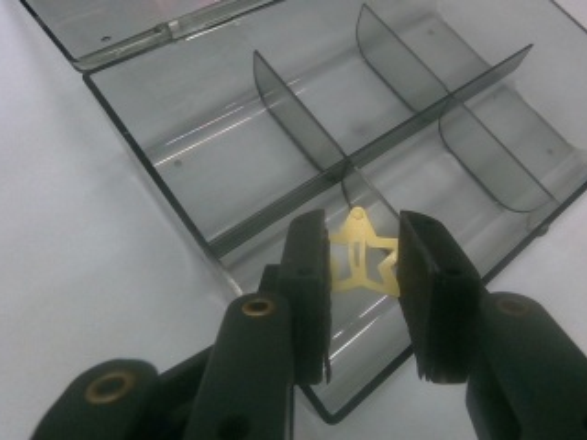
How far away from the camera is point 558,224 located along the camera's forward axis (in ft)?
0.570

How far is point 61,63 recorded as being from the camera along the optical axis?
17.6 centimetres

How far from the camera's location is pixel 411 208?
0.167m

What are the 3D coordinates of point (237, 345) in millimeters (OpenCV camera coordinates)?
(-8, 19, 61)

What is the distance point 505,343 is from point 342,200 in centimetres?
10.9

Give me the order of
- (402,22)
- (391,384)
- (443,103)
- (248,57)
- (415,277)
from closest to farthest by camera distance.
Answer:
(415,277)
(391,384)
(443,103)
(248,57)
(402,22)

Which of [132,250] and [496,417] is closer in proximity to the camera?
[496,417]

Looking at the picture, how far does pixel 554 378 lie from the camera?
0.050 meters

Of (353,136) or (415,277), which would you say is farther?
(353,136)

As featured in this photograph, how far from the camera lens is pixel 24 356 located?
0.133 meters

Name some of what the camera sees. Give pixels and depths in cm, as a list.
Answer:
- small yellow star-shaped clip (358,264): 9.3 cm
- box (211,156): 16.5 cm

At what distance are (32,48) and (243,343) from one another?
18.0cm

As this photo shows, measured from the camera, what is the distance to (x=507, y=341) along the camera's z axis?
58 millimetres

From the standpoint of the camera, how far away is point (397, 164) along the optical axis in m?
0.173

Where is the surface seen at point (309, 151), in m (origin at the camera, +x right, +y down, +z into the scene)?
(0.007, -0.029, 0.165)

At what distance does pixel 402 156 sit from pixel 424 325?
114 millimetres

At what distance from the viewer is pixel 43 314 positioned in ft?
0.454

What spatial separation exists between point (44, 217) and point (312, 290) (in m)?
0.121
